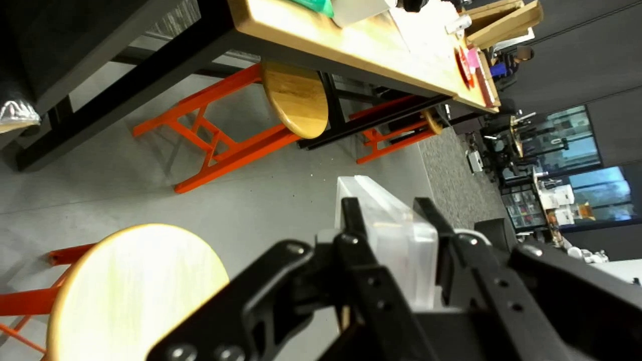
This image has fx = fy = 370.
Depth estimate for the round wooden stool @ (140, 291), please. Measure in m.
0.616
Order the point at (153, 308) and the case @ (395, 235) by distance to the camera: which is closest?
case @ (395, 235)
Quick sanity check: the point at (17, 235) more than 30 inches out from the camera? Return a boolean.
True
